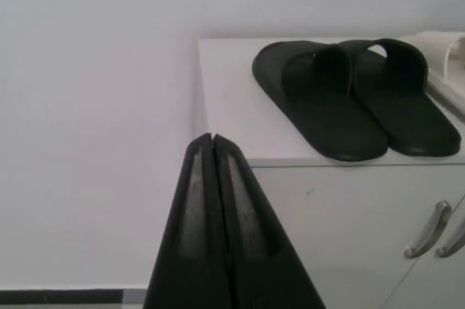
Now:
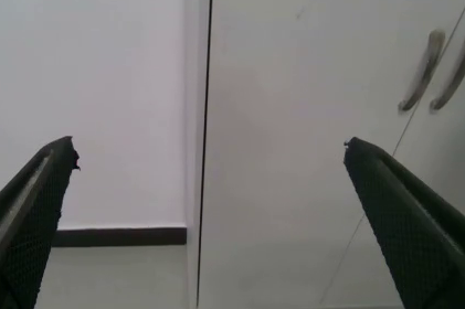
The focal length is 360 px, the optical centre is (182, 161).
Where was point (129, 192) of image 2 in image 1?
[134, 259]
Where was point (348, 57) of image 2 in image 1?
[355, 223]
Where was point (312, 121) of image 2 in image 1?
[317, 266]
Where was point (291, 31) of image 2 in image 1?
[299, 207]
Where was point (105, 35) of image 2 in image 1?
[114, 130]
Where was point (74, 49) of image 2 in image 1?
[83, 141]
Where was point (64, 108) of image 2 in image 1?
[72, 190]
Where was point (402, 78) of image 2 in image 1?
[407, 235]
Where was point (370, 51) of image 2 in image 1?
[377, 217]
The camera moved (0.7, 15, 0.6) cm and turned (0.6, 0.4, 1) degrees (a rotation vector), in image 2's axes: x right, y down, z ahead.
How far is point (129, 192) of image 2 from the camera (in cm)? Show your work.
In image 1: (134, 259)
Lens distortion: small
Corrected for the turn = (134, 259) rotated by (-0.6, -0.4, -1) degrees = (133, 264)
Disparity in y = 264 - 192 = 72 px
Pixels from centre = 264 - 161 = 103 px
Depth = (focal length × move down - pixels from centre × move ahead) / disparity = (360 × 15 - 103 × 0.6) / 72 = (5400 - 61.8) / 72 = 5338.2 / 72 = 74.1 cm
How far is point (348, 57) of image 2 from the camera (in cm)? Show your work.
In image 1: (355, 223)
Lens distortion: small
Corrected for the turn = (355, 223) rotated by (-0.6, -0.4, -1) degrees = (353, 224)
Disparity in y = 224 - 57 = 167 px
Pixels from centre = 224 - 161 = 63 px
Depth = (focal length × move down - pixels from centre × move ahead) / disparity = (360 × 15 - 63 × 0.6) / 167 = (5400 - 37.8) / 167 = 5362.2 / 167 = 32.1 cm
